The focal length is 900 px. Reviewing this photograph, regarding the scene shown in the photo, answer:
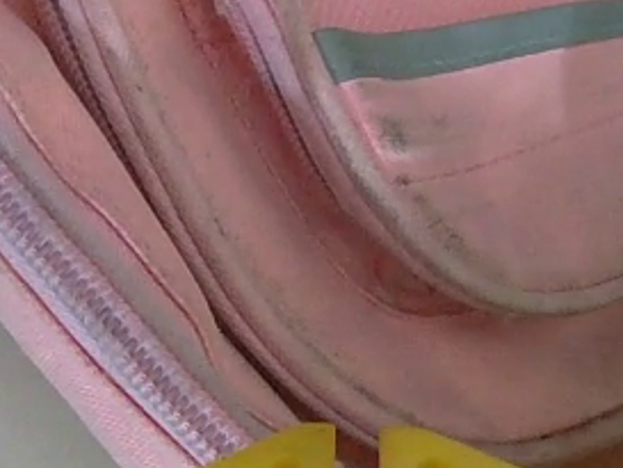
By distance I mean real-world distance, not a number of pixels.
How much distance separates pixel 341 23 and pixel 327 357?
5.6 cm

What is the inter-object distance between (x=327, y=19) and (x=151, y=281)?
0.06 m

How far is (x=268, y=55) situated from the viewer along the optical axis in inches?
5.50

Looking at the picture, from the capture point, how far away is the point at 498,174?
6.59 inches

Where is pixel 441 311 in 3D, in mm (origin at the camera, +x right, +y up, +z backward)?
(23, -14, -161)

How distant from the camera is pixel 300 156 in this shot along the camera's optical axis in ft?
0.47

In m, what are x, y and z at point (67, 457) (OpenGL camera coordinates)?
(-0.044, -0.040, -0.169)

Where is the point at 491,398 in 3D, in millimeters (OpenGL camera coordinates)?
(33, -29, -164)

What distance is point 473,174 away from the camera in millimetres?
163

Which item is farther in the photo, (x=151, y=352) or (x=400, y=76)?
(x=400, y=76)

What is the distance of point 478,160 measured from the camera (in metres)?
0.17

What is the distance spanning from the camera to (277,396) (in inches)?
5.33

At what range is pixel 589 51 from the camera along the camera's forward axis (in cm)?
20.0

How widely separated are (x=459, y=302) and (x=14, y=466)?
0.08 m

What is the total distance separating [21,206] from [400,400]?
6.9 centimetres

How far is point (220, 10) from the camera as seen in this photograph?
140mm

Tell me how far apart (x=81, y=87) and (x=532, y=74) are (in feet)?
0.32

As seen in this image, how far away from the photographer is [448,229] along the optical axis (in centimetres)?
15.2

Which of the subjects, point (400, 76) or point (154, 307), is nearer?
point (154, 307)

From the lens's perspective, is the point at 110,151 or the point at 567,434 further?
the point at 567,434
